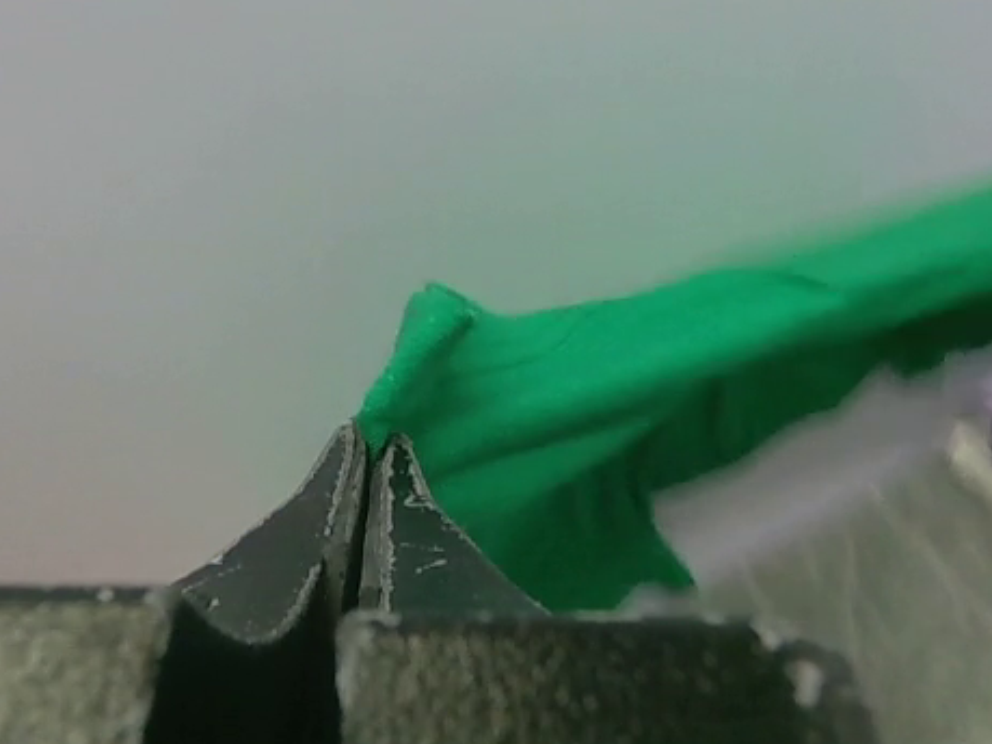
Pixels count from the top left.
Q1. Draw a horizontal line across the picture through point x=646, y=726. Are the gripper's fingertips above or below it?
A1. above

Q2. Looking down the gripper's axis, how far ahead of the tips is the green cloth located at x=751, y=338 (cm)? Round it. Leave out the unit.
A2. 5

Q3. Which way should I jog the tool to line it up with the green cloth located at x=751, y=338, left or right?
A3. right

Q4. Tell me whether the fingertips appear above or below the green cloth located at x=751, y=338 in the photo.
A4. below

